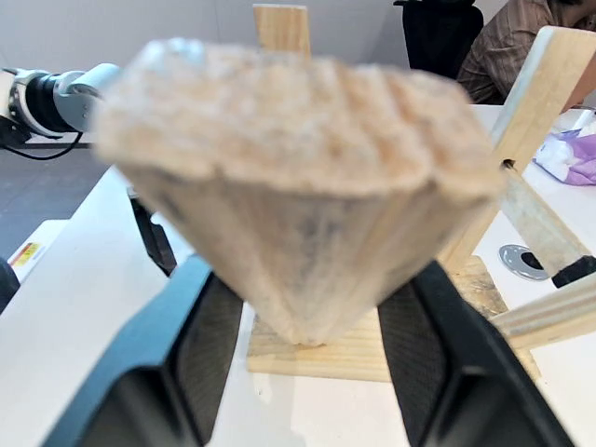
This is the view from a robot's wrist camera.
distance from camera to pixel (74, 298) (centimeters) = 28.8
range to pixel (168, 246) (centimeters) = 25.9
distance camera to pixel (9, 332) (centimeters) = 25.8
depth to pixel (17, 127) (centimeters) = 31.4
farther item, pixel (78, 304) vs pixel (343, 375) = pixel (78, 304)
